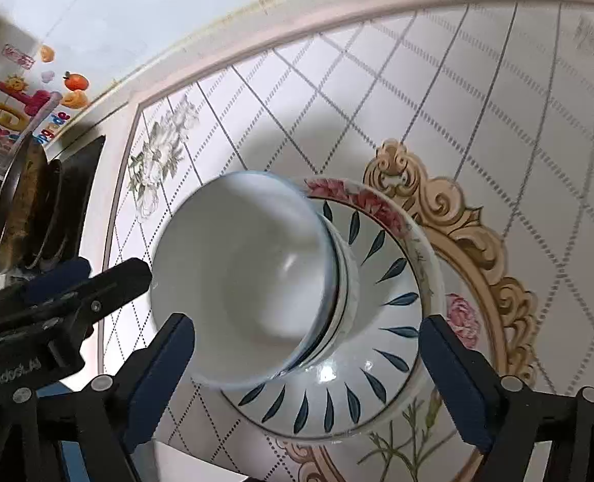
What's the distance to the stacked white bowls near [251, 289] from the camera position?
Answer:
206mm.
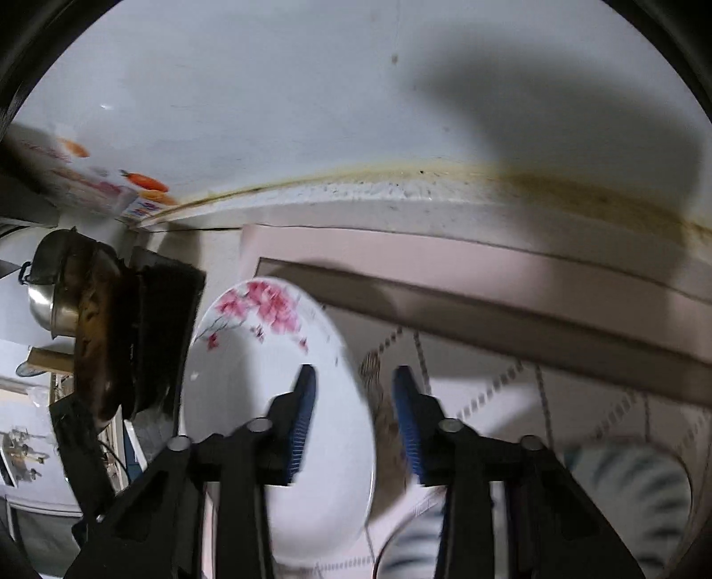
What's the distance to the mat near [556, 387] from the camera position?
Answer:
99mm.
